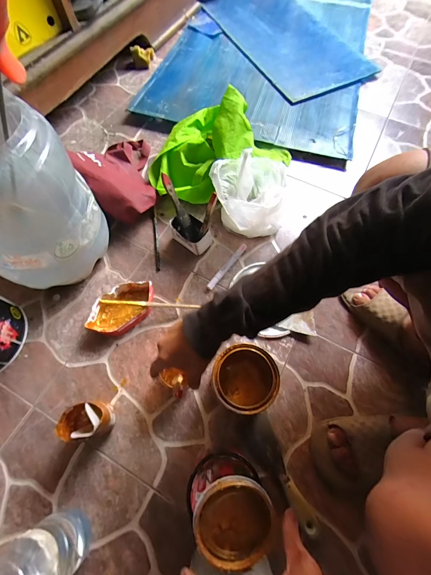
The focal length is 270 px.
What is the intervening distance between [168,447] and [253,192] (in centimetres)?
60.8

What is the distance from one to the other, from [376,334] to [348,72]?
1.036 metres

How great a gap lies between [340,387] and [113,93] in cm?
114.0

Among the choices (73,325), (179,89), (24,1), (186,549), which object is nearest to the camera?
(186,549)

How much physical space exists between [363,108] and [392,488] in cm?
113.4

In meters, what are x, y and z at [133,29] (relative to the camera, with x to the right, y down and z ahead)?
(-0.294, -0.924, 0.951)

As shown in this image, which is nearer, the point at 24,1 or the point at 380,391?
the point at 380,391

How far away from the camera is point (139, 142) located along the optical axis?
816 mm

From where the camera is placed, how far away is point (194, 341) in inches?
13.03

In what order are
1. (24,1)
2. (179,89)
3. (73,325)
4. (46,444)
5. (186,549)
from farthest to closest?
1. (179,89)
2. (24,1)
3. (73,325)
4. (46,444)
5. (186,549)

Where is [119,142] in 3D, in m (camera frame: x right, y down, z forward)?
(-0.305, -0.460, 0.840)

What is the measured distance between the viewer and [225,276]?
63.8cm

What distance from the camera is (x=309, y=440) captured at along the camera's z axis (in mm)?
497

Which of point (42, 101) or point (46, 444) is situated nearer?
point (46, 444)

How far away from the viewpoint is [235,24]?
3.884 feet

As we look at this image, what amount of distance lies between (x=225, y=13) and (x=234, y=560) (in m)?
1.789

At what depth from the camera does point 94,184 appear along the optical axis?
0.613 meters

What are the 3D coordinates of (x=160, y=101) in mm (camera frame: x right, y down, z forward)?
(-179, -610, 871)

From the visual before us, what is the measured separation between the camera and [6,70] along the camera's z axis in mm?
252

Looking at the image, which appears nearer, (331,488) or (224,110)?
(331,488)

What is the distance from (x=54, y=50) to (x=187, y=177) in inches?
20.88

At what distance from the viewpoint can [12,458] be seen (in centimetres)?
48.3

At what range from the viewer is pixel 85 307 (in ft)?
1.967
